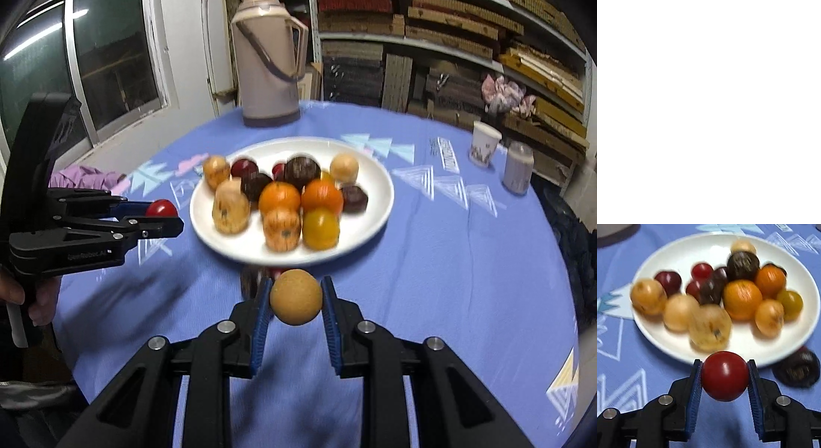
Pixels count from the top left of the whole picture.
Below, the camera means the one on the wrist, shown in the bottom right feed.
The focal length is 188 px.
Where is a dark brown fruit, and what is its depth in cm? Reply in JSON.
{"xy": [797, 368], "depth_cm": 16.9}
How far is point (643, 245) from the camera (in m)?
0.36
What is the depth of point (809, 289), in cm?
25.0
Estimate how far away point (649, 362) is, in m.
0.20
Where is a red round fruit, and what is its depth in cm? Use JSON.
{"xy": [725, 375], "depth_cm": 10.0}
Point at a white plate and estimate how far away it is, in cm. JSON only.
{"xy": [811, 293], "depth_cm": 24.2}
